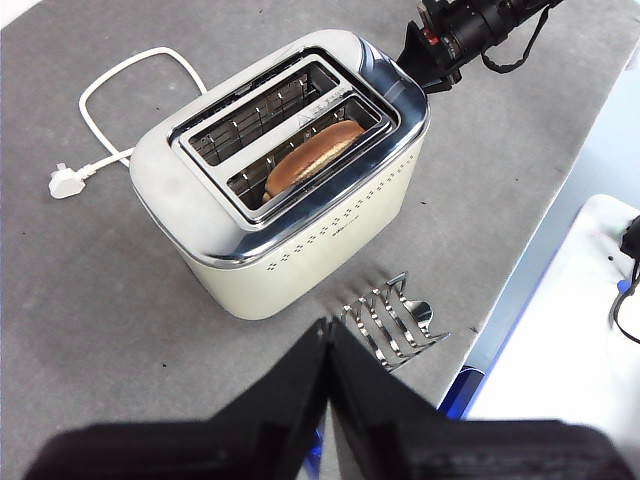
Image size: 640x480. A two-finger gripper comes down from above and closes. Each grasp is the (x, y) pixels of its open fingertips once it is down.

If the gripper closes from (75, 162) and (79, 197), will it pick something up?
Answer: Yes

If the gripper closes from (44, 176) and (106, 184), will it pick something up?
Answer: Yes

